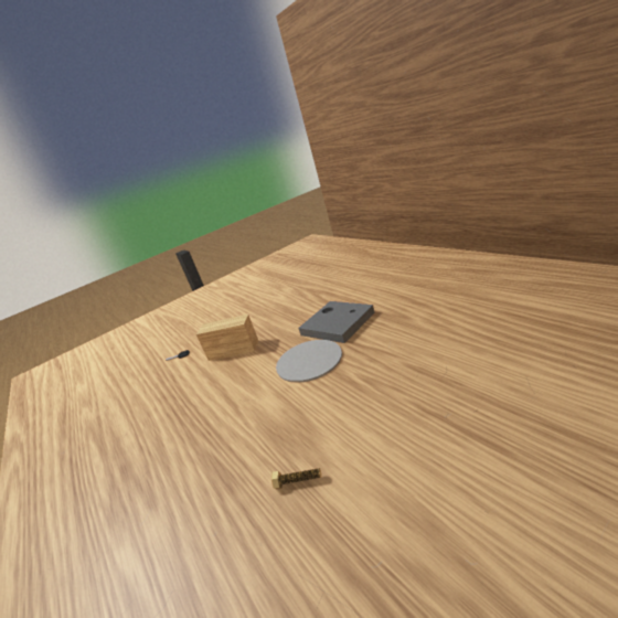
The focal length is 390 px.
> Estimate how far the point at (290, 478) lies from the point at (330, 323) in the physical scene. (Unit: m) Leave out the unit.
0.295
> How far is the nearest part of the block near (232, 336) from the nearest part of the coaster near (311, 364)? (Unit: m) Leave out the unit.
0.067
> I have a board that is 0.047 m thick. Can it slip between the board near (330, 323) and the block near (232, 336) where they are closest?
Yes
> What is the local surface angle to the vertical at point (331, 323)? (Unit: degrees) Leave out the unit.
90
